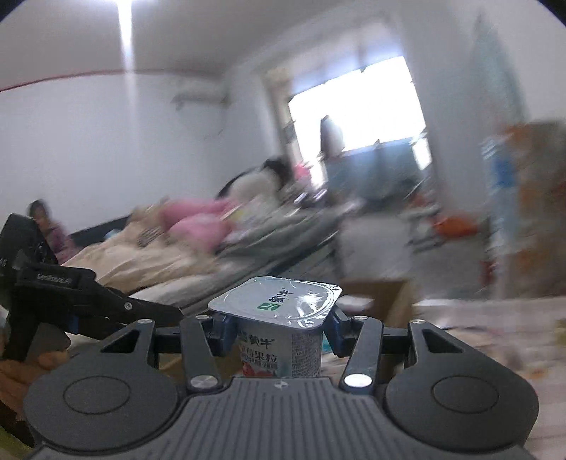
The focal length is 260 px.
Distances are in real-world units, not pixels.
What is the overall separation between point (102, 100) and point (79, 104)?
0.29 m

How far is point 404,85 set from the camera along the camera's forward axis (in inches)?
108.09

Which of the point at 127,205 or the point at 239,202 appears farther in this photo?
the point at 127,205

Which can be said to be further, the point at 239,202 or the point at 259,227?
the point at 239,202

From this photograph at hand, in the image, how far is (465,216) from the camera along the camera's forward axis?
2011mm

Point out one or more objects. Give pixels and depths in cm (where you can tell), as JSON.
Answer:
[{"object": "bright window", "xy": [357, 106]}, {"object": "foil lid", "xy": [279, 318], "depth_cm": 10.7}, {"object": "person", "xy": [42, 216]}]

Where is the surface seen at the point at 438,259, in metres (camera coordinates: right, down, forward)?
(1.120, 0.118, 1.656)

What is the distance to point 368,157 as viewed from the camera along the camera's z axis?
3.72m

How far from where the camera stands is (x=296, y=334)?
0.10m

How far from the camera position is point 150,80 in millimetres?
2494

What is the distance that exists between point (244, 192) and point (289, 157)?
2.17 meters

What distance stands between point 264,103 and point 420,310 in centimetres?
342.3

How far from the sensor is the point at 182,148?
113.47 inches

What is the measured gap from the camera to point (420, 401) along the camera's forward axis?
0.150ft

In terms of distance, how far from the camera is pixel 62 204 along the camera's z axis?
72.50 inches

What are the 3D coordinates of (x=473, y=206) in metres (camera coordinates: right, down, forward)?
(1.762, -0.338, 1.963)

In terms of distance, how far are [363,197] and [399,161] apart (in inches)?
32.45

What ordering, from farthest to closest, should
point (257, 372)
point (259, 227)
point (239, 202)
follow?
point (239, 202) > point (259, 227) > point (257, 372)
